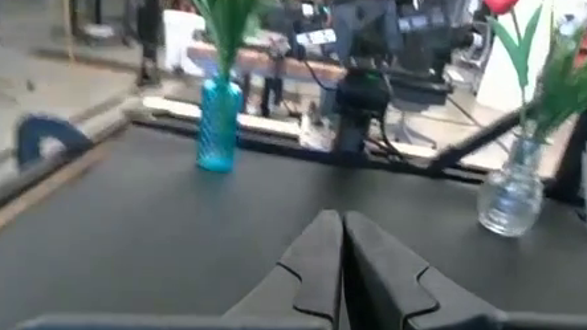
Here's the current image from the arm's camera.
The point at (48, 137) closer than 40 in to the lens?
yes
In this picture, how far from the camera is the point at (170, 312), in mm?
344 mm
